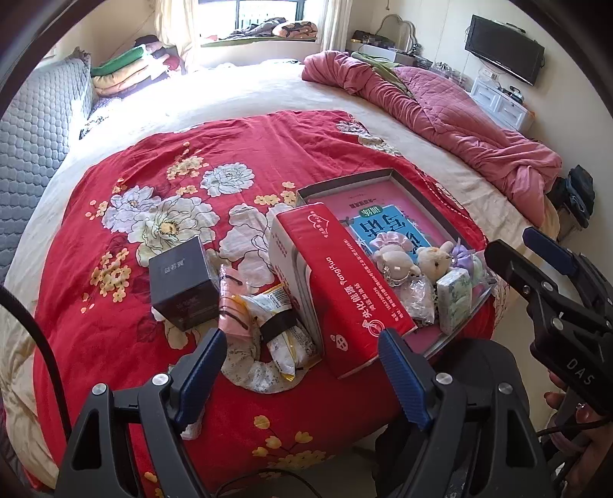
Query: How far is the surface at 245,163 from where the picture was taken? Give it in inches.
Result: 17.7 inches
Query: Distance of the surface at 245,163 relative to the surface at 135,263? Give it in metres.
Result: 0.297 metres
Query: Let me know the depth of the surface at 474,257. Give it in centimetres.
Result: 30.2 centimetres
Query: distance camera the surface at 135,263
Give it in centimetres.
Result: 29.4 centimetres
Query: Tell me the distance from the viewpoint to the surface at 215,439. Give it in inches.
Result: 7.5 inches
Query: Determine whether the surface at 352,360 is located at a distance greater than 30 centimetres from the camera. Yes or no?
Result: No
